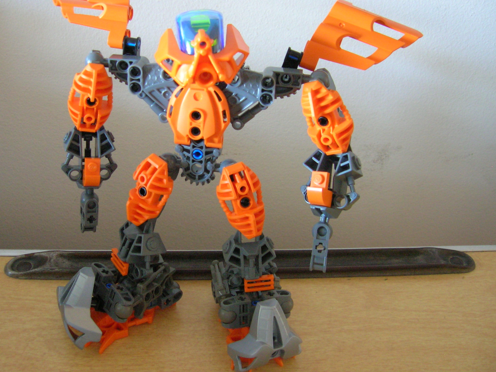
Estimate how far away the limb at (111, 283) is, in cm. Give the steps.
Endpoints: (63, 320), (173, 268)
Real size ≈ 6.7 cm
Size in pixels = √((173 − 63)² + (320 − 268)²) = 122 px
Focal length ≈ 550 px
Depth = focal length × real size / size in pixels = 550 × 6.7 / 122 = 30.2 cm
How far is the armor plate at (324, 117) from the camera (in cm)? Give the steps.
Endpoints: (317, 80), (335, 154)
Real size ≈ 3.7 cm
Size in pixels = √((335 − 317)² + (154 − 80)²) = 76 px
Depth = focal length × real size / size in pixels = 550 × 3.7 / 76 = 26.8 cm
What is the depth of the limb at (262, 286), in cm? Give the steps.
Endpoints: (236, 231), (269, 359)
Real size ≈ 7.2 cm
Size in pixels = √((269 − 236)² + (359 − 231)²) = 132 px
Depth = focal length × real size / size in pixels = 550 × 7.2 / 132 = 30.0 cm
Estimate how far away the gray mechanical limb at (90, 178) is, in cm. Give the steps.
Endpoints: (89, 132), (93, 232)
Real size ≈ 5.1 cm
Size in pixels = √((93 − 89)² + (232 − 132)²) = 100 px
Depth = focal length × real size / size in pixels = 550 × 5.1 / 100 = 28.1 cm
